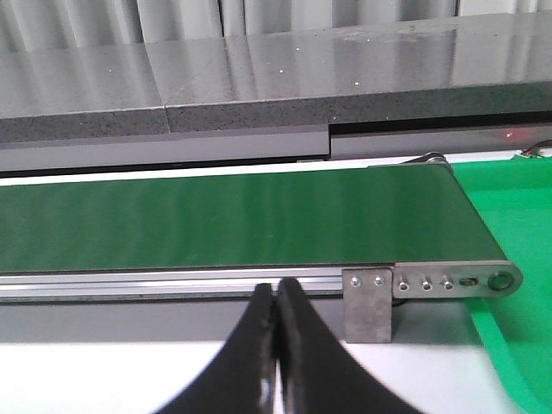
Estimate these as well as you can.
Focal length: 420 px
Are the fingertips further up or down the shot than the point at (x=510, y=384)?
Up.
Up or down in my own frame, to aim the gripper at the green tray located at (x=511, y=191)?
Down.
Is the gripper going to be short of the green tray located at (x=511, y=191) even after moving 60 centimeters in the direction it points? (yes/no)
No.
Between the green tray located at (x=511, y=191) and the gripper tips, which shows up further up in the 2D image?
The green tray located at (x=511, y=191).
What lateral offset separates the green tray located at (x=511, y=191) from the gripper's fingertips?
Right 258 millimeters.
